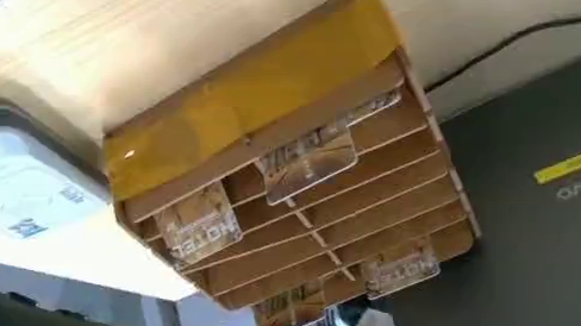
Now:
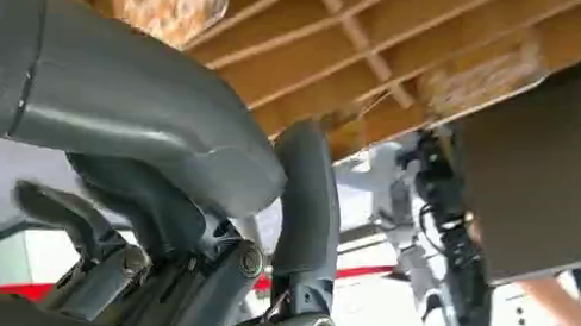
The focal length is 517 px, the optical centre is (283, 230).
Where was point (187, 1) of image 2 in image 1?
[214, 230]
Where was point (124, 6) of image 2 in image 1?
[166, 228]
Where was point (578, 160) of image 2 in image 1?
[467, 319]
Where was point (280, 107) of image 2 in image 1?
[265, 284]
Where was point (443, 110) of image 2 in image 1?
[379, 288]
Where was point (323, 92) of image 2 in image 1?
[294, 273]
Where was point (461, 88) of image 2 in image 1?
[389, 274]
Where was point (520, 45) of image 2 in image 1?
[422, 248]
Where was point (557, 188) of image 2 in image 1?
out of view
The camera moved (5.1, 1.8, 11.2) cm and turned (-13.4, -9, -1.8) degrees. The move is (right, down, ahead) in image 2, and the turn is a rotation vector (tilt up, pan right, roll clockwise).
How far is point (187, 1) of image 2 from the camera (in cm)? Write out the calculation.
Match in image 1: (214, 230)
Lens distortion: small
Without the rotation = (214, 230) rotated by (13.4, 9, 1.8) degrees = (297, 106)
Disparity in x = 297 - 187 = 110 px
Pixels from centre = 297 - 283 = 14 px
Depth = (focal length * move right - pixels from centre * move ahead) / disparity = (517 * 5.1 - 14 * 11.2) / 110 = (2636.7 - 156.8) / 110 = 2479.9 / 110 = 22.5 cm
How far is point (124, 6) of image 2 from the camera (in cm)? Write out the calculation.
Match in image 1: (166, 228)
Lens distortion: small
Without the rotation = (166, 228) rotated by (13.4, 9, 1.8) degrees = (249, 103)
Disparity in x = 249 - 124 = 125 px
Pixels from centre = 249 - 283 = -34 px
Depth = (focal length * move right - pixels from centre * move ahead) / disparity = (517 * 5.1 - (-34) * 11.2) / 125 = (2636.7 - (-380.8)) / 125 = 3017.5 / 125 = 24.1 cm
